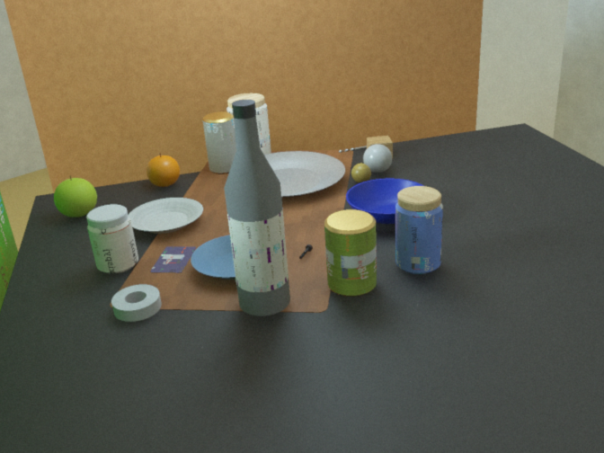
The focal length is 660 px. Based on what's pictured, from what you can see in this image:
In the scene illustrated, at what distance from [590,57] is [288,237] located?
1.811 metres

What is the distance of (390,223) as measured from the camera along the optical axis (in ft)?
3.763

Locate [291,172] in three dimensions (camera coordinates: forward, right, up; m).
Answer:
(1.401, -0.022, 0.116)

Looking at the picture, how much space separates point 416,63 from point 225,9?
52.7 centimetres

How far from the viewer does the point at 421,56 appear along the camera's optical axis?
5.718 feet

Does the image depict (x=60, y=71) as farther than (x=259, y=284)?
Yes

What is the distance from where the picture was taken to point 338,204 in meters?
1.251

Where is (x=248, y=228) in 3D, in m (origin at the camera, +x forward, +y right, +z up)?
(0.873, -0.071, -0.003)

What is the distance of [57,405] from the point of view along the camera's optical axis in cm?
79.6

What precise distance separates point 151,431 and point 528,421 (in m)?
0.423

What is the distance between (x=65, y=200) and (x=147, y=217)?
0.518 feet

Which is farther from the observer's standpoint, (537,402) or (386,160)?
(386,160)

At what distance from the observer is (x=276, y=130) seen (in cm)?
173.6

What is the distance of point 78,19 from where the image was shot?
1507mm

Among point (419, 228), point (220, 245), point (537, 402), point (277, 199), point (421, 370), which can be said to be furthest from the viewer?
point (220, 245)

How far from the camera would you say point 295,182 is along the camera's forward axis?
1351 millimetres

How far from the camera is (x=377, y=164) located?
52.95 inches
